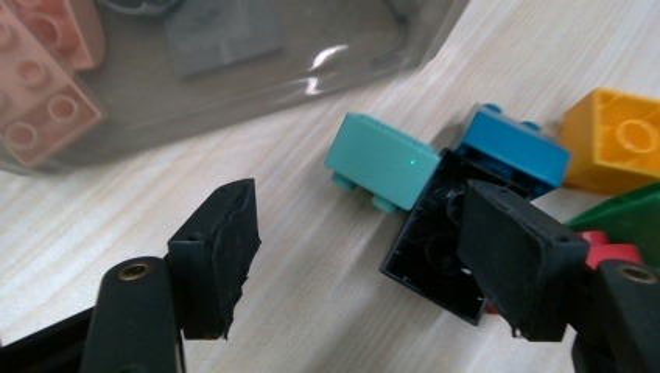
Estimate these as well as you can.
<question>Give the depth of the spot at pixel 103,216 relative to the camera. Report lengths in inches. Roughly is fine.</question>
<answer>around 5 inches</answer>
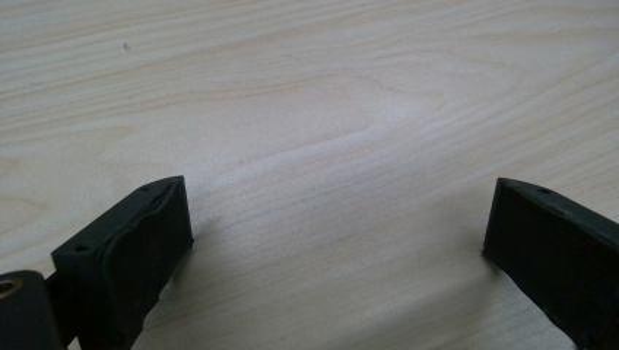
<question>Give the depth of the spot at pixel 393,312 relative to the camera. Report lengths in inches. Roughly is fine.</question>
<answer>around 4 inches</answer>
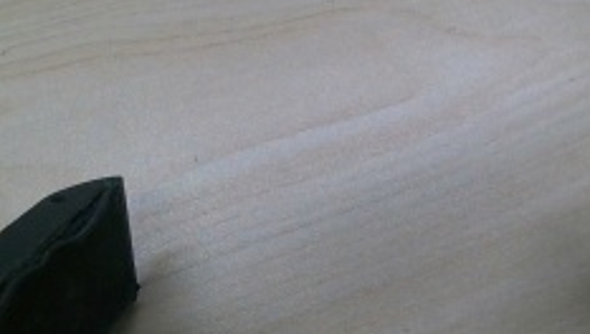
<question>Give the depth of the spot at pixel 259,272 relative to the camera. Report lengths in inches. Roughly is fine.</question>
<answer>around 4 inches</answer>
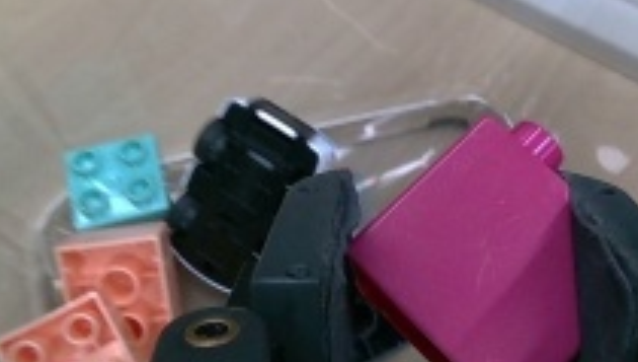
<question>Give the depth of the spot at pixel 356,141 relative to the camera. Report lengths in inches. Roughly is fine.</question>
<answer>around 11 inches</answer>
